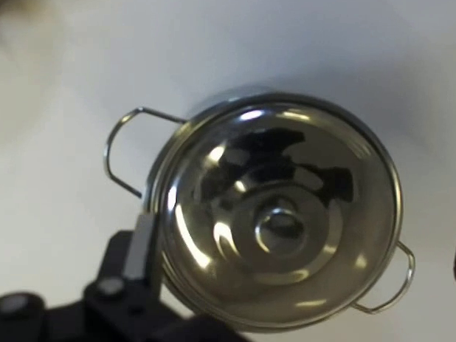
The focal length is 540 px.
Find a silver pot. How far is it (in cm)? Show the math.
Location: (272, 194)
Edge pixels: (238, 98), (282, 330)
Span in the image = √((282 - 238)² + (330 - 98)²) = 236 px
Real span ≈ 8.8 cm
Distance from the camera = focal length · real span / span in the image = 540 · 8.8 / 236 = 20.1 cm
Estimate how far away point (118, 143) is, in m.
0.267
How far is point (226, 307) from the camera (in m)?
0.200
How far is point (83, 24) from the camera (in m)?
0.254
